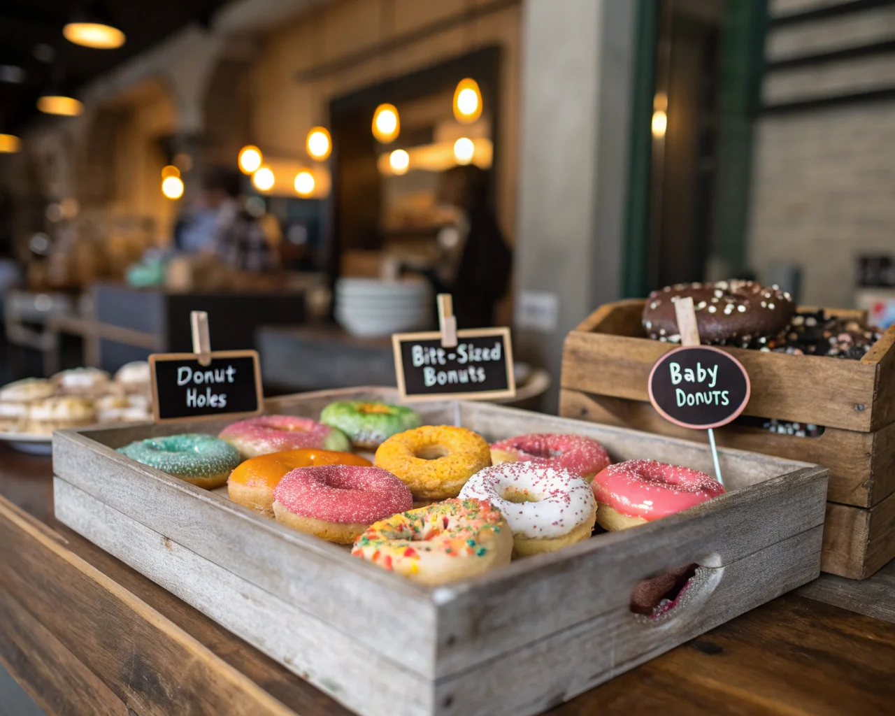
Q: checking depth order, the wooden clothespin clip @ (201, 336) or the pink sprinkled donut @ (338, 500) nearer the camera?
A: The pink sprinkled donut
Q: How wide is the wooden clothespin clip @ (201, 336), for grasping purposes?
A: 1.2 cm
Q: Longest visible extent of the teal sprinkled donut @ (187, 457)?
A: 7.5 cm
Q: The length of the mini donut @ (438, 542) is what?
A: 7.6 cm
